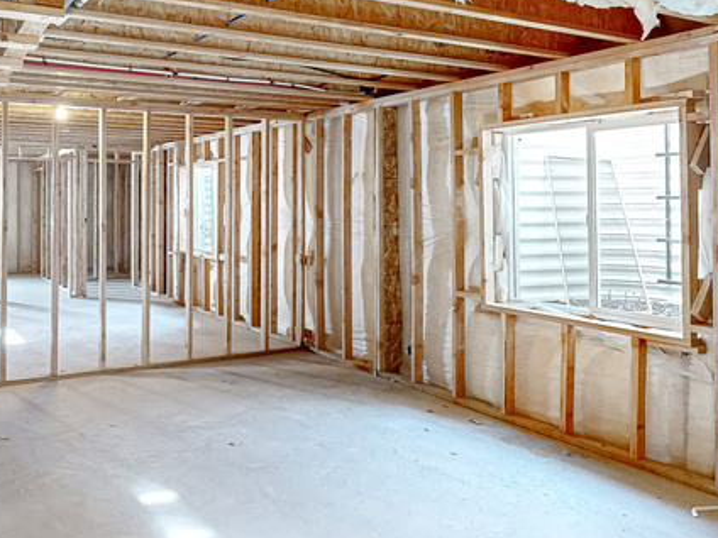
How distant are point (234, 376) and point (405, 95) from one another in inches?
103

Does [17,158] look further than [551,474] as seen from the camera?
Yes

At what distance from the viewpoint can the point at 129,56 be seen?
3767mm

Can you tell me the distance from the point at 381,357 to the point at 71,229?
592 cm

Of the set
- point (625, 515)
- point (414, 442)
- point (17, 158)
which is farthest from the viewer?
point (17, 158)

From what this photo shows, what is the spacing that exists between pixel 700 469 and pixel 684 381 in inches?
17.1

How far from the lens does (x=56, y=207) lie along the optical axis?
239 inches

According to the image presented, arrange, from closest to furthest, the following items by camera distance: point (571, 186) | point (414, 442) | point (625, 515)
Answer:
point (625, 515), point (414, 442), point (571, 186)

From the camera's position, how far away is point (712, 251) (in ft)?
12.5

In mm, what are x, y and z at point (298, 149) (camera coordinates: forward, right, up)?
(6062, -615, 1130)

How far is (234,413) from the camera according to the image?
4.37 meters

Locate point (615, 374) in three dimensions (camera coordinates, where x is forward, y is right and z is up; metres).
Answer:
(4.31, 1.35, -0.56)

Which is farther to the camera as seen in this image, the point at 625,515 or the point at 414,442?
the point at 414,442

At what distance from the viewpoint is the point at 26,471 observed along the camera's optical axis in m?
3.18

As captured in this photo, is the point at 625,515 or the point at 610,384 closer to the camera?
the point at 625,515

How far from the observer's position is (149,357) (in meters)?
5.50

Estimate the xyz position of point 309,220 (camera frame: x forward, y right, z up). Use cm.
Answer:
(628, -54, 48)

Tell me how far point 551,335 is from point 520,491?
125cm

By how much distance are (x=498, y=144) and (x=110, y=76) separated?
2.72 metres

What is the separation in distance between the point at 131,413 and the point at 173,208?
5.05 m

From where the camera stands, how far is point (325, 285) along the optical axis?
6.23 meters

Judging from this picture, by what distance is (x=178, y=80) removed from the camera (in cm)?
446

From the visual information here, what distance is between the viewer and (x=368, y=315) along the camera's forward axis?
5794mm
